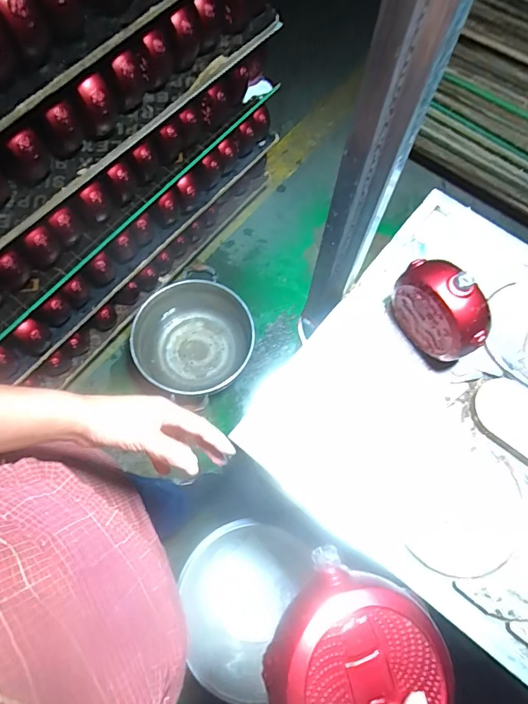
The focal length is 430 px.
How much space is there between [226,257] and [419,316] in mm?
942

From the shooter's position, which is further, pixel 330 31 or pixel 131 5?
pixel 330 31

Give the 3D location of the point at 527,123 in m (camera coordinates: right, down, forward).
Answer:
(0.741, -0.644, 1.225)

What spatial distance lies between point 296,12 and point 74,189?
67.8 centimetres

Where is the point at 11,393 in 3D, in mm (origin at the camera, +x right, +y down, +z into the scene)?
(-215, 36, 370)

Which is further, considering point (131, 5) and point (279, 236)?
point (279, 236)

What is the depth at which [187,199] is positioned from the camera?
1115mm

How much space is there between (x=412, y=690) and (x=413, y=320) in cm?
42.5

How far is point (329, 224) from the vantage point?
1.787ft

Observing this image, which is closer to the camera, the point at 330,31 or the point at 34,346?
the point at 34,346

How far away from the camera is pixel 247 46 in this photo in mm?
929

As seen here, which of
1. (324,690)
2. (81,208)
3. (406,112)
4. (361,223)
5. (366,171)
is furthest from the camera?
(81,208)

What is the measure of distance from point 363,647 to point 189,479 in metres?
0.900

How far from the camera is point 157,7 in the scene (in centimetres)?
72.9

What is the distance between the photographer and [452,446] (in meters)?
0.596

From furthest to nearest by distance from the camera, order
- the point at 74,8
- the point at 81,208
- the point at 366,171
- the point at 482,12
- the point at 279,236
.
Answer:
the point at 279,236 → the point at 482,12 → the point at 81,208 → the point at 74,8 → the point at 366,171

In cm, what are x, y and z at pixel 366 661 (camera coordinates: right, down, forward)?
(7.3, 22.2, 31.2)

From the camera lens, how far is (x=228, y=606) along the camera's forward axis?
1.026m

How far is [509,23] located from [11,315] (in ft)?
4.528

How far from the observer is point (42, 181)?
2.577 feet

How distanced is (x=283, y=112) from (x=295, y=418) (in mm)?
1201

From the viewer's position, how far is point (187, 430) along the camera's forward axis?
43.7 centimetres

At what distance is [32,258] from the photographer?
0.867 m
